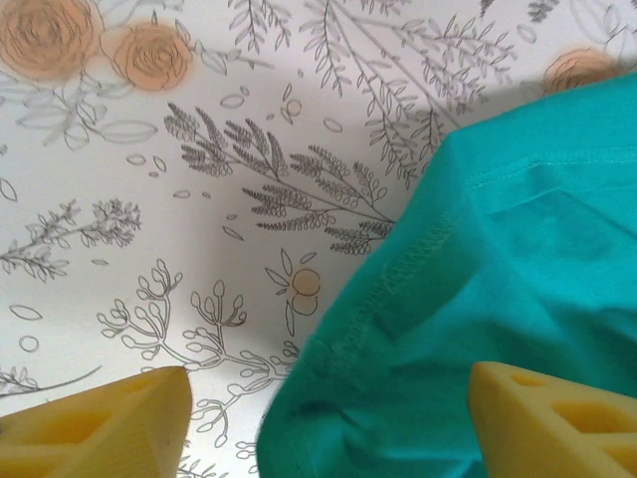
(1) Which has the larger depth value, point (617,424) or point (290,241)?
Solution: point (290,241)
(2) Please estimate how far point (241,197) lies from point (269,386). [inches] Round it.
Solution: 3in
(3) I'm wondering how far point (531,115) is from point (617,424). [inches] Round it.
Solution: 4in
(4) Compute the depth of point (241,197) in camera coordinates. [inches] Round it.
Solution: 6in
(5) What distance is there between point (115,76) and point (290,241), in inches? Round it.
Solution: 4in
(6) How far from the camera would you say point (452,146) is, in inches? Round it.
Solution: 6in
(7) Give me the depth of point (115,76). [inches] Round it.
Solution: 6in
